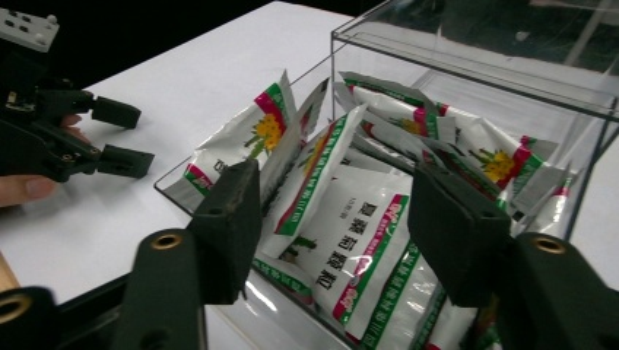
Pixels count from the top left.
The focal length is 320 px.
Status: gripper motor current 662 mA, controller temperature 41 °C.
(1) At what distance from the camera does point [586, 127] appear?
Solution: Roughly 0.146m from the viewpoint.
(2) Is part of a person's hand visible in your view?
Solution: Yes, some of a person's fingers can be seen at the left edge.
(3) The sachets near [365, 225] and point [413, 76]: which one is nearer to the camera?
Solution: The sachets near [365, 225], it seems.
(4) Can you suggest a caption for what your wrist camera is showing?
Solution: A robot gripper reaches toward a clear container filled with printed packets on a white table.
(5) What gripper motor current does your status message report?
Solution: 662 mA
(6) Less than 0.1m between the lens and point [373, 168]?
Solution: No.
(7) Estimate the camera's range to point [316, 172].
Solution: I'd say 0.129m.
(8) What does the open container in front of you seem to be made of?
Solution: It seems to be made of clear, rigid plastic such as acrylic.
